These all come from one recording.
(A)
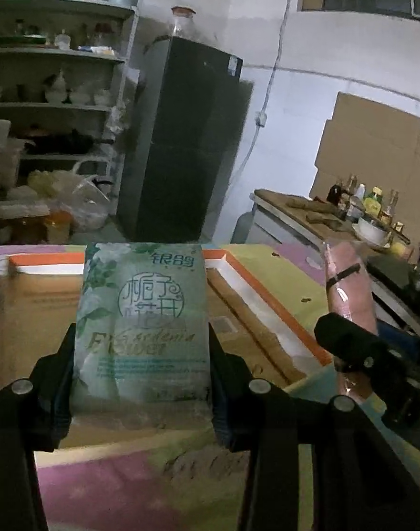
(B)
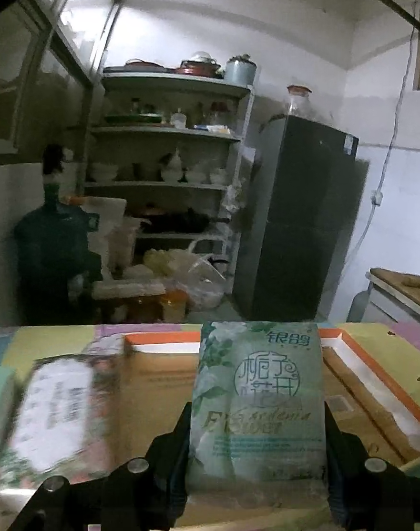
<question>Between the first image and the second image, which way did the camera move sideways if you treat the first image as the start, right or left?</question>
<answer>left</answer>
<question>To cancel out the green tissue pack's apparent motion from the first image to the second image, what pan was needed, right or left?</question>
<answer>right</answer>
